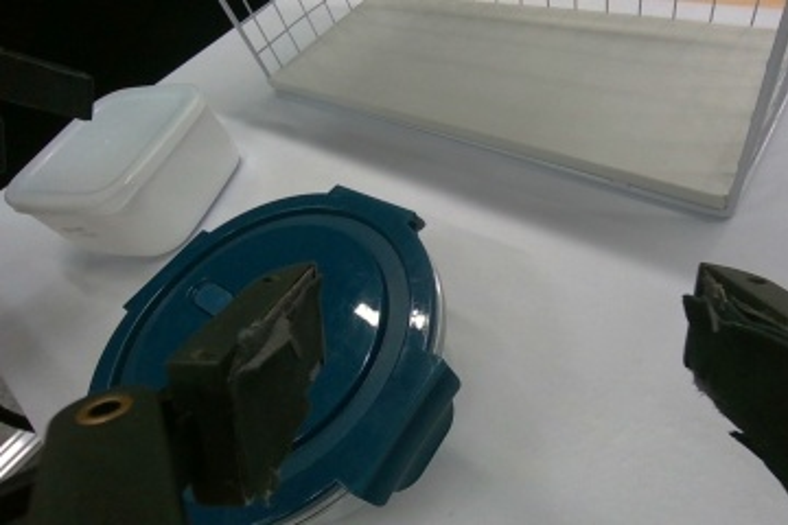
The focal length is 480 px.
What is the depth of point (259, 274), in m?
0.205
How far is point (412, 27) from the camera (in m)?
0.420
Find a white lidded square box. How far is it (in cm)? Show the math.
Pixel: (125, 165)
Opposite edges: (69, 239), (205, 103)
Span in the image = √((205 - 69)² + (239 - 103)²) = 192 px
Physical span ≈ 12.9 cm
Distance = focal length × physical span / span in the image = 480 × 12.9 / 192 = 32.2 cm
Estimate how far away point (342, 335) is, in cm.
17.7
